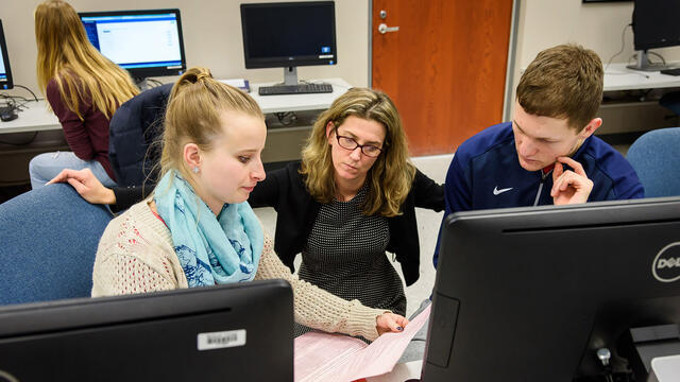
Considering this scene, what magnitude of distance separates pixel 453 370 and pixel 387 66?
3.31m

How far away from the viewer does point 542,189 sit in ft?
4.18

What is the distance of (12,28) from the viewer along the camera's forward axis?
10.0 feet

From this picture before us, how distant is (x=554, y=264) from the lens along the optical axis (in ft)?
1.90

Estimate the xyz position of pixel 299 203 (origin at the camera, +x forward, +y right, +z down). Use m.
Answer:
(1.42, -0.12, 0.04)

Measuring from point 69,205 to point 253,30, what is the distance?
2.24 m

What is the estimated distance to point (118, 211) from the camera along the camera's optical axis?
1.26m

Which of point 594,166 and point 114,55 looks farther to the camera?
point 114,55

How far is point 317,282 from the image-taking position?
1.49m

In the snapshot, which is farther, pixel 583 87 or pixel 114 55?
pixel 114 55

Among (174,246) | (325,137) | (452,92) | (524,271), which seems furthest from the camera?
(452,92)

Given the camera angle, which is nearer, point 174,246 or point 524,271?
point 524,271

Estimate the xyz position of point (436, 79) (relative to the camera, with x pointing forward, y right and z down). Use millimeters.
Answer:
(3857, 768, -895)

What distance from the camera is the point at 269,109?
2736mm

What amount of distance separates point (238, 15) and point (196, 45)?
36cm

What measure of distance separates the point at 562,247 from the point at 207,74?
79cm

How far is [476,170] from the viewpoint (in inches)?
51.9

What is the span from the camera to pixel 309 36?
309cm

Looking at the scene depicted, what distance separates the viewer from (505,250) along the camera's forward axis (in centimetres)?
57

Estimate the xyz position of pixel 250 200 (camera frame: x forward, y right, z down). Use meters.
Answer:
(1.42, -0.26, 0.03)

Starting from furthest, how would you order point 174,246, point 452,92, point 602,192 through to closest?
point 452,92, point 602,192, point 174,246

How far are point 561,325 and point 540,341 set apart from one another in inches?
1.3

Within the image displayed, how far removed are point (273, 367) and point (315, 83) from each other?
288cm
